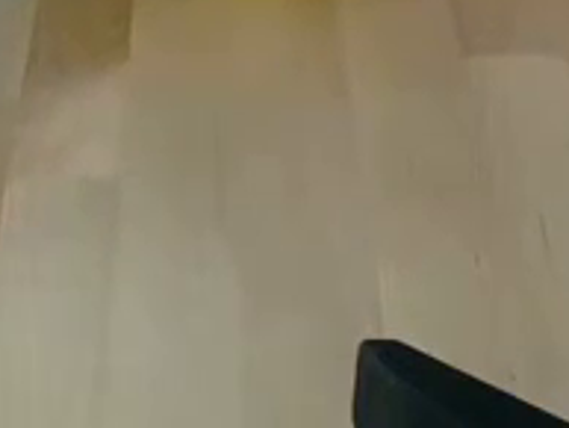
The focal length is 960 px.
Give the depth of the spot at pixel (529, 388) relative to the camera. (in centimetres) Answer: 32.0
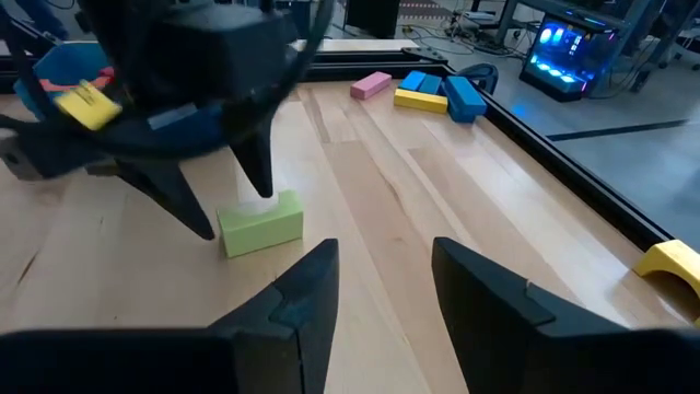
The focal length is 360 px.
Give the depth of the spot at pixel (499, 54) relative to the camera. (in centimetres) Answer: 336.7
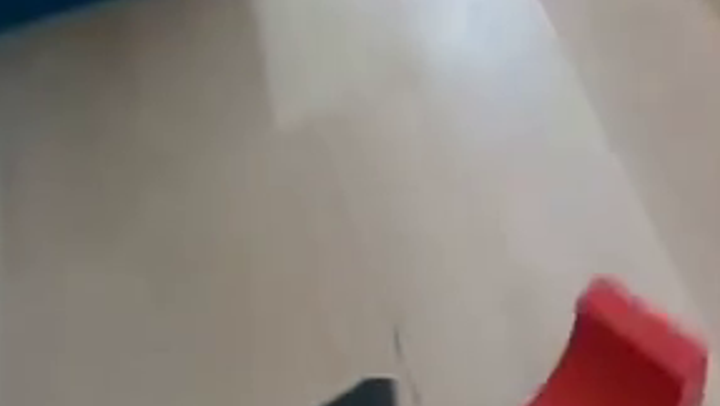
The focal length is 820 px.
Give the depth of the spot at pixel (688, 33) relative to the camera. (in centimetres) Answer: 24.0
